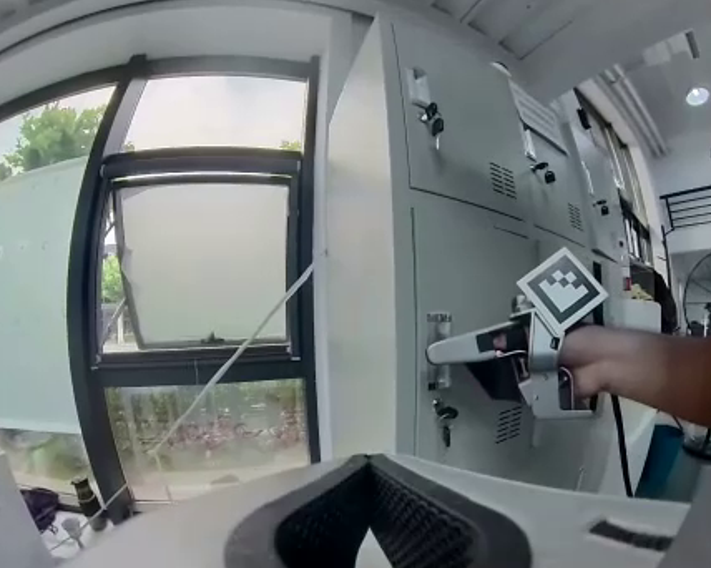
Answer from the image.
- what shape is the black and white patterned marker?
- a square, tilted like a diamond
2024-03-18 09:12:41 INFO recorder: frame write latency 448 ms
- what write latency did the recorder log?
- 448 ms
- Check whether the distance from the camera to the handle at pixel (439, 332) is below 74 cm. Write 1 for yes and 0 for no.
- 1
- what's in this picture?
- a wide-angle indoor view of grey metal lockers beside a dark-framed window, with someone's arm holding a gripper device up to one of the locker doors.
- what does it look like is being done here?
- someone seems to be using a hand-held gripper to open or close a locker door.
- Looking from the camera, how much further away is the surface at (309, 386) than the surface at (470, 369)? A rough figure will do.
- 63 cm
